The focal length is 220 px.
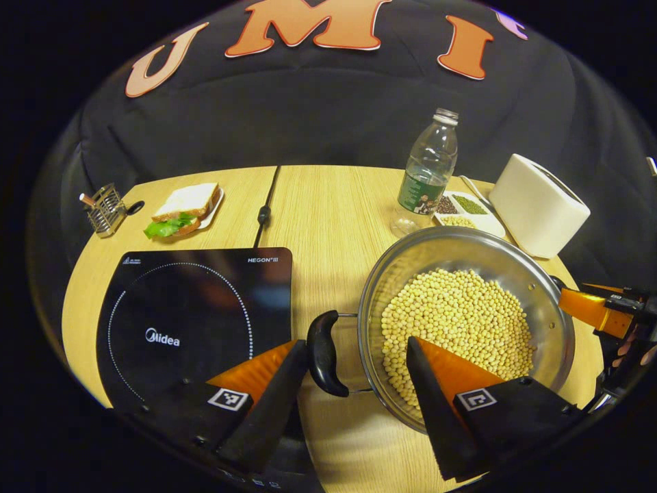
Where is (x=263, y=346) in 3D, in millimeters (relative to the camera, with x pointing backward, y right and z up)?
(-165, -58, -97)

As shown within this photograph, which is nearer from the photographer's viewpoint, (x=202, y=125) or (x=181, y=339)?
(x=181, y=339)

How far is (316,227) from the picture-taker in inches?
13.77

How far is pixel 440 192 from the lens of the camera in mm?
259

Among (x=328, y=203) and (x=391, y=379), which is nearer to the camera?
(x=391, y=379)

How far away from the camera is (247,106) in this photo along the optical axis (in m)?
0.40

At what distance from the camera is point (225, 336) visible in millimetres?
168

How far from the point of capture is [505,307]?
0.22m

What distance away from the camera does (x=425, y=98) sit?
1.208ft

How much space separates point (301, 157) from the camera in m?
0.54

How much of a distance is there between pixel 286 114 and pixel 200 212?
1.096 ft

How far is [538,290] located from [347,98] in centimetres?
57.5

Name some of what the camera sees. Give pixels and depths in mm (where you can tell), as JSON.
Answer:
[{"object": "round stainless-steel pot", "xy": [547, 322]}, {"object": "flat black induction cooktop", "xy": [189, 308], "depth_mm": 185}, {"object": "plate", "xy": [210, 216], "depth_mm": 353}, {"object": "light wooden table", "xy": [326, 219], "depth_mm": 365}, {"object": "black curved handle", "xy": [324, 353], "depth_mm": 131}]

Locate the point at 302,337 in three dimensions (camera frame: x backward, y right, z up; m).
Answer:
(-0.214, -0.030, -0.109)

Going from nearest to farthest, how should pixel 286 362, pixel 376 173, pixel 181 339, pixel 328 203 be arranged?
1. pixel 286 362
2. pixel 181 339
3. pixel 328 203
4. pixel 376 173

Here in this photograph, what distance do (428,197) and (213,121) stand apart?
55.0 centimetres

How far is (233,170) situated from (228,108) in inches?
7.67

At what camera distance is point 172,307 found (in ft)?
0.60
